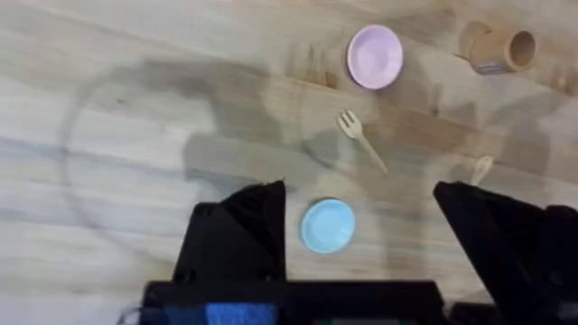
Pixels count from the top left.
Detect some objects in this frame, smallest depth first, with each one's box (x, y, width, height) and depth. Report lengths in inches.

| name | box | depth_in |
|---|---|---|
| brown cup | [469, 31, 68, 43] | 16.9 |
| pink plate | [347, 25, 56, 64] | 17.0 |
| wooden fork | [337, 110, 51, 64] | 17.4 |
| light blue plate | [301, 199, 54, 55] | 18.2 |

